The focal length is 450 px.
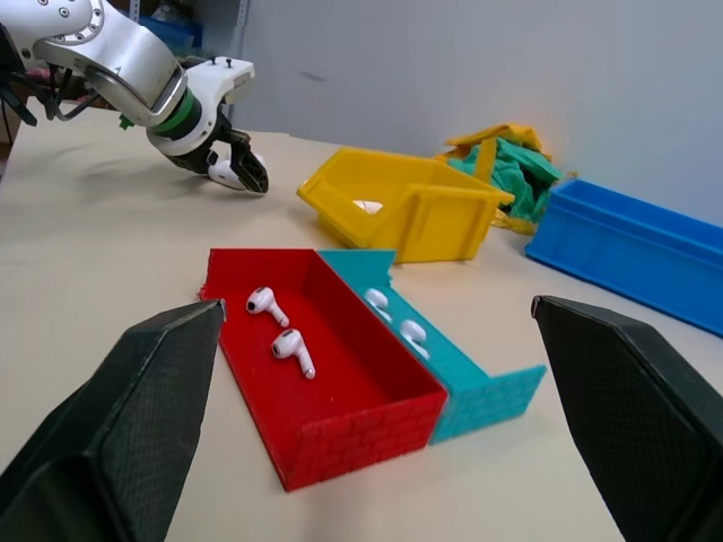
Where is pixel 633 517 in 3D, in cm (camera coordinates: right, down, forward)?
(4.3, 3.8, 6.7)

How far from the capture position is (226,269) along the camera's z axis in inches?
11.27

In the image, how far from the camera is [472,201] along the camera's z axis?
43.6cm

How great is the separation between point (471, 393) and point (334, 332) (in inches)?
3.99

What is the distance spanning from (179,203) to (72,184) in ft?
0.301

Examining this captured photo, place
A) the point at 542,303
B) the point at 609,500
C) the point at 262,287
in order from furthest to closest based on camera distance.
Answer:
the point at 262,287 > the point at 542,303 > the point at 609,500

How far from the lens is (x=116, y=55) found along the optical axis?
1.050 ft

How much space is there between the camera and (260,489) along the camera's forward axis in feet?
0.580

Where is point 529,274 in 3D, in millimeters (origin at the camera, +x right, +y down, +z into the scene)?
(199, 7, 503)

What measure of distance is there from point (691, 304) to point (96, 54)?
60.3cm

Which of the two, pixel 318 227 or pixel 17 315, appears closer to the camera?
pixel 17 315

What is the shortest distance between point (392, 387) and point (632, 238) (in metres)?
0.392

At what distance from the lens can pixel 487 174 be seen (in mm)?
610

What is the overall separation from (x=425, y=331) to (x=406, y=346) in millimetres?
83

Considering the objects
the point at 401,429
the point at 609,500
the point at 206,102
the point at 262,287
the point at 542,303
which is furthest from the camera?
the point at 206,102

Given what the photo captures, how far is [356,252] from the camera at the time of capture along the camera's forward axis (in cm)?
33.6

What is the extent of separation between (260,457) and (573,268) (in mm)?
460

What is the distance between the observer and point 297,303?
1.015 ft

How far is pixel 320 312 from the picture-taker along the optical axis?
0.997ft

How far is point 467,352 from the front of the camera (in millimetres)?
313

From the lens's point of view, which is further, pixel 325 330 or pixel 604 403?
pixel 325 330

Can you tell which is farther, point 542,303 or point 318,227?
point 318,227

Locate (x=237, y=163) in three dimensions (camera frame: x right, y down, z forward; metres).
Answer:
(-0.118, -0.108, 0.451)
